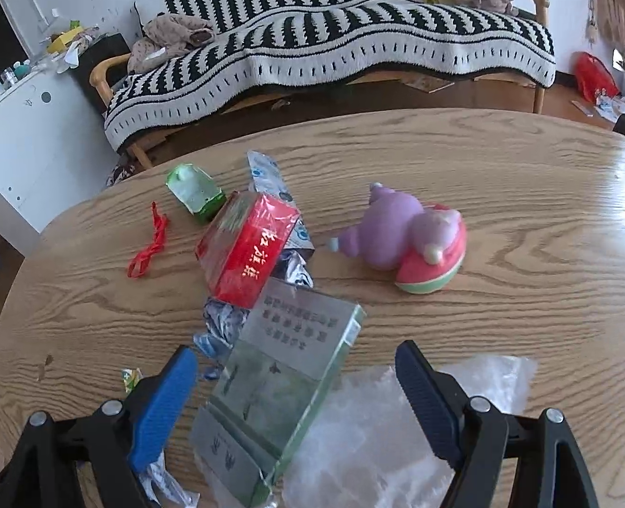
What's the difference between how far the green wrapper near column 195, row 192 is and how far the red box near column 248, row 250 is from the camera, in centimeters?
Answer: 11
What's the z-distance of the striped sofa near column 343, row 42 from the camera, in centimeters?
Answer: 66
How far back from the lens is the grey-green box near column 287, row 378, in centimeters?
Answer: 12
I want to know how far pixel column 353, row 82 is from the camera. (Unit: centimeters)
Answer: 80
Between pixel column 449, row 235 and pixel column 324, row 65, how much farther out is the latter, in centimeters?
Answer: 57
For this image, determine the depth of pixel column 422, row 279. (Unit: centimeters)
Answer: 15
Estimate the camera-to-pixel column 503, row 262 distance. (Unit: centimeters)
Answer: 17
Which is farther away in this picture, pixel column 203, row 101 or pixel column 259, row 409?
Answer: pixel column 203, row 101
